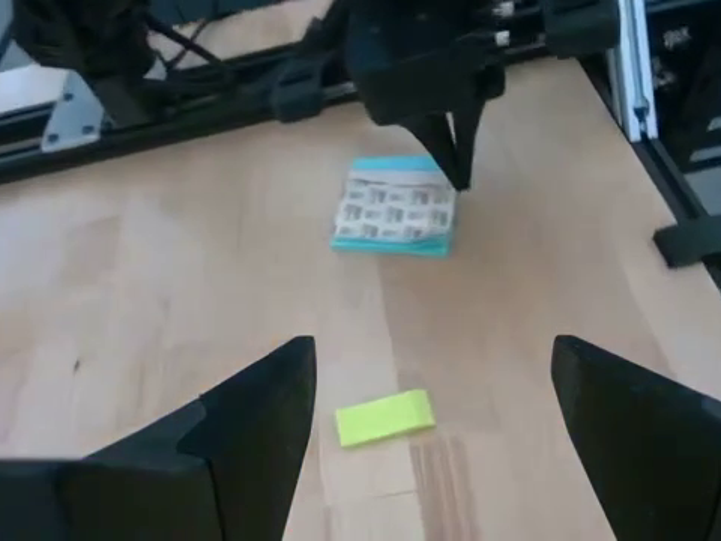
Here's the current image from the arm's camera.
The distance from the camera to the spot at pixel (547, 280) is 0.279 meters.
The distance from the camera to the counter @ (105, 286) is 0.349 meters.
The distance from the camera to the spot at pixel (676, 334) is 0.245 meters.
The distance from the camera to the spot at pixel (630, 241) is 0.281 meters.
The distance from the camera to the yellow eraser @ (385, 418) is 0.252 meters.
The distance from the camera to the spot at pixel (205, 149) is 0.409 meters.
